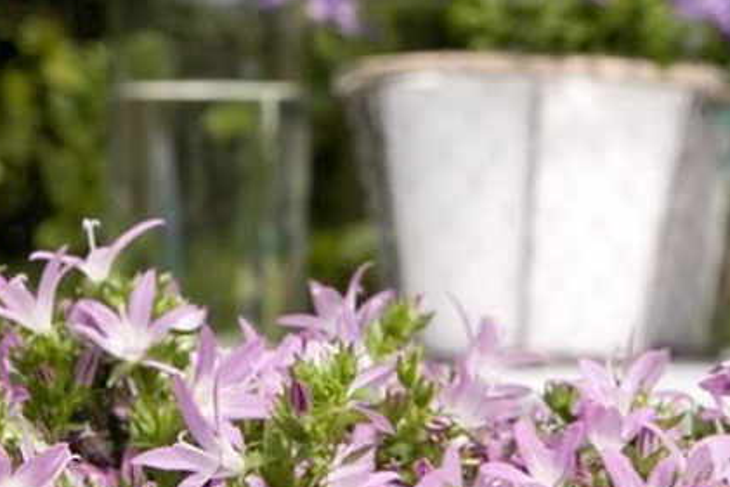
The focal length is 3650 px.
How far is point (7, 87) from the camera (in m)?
2.584
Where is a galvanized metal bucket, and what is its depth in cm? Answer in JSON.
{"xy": [550, 196], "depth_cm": 176.1}
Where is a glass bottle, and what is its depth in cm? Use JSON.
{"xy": [210, 73], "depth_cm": 218.4}
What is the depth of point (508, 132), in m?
1.758
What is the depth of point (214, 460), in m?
1.016
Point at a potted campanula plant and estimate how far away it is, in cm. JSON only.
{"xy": [540, 97], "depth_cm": 175.4}
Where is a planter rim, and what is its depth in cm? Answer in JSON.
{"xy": [541, 64], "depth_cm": 175.2}
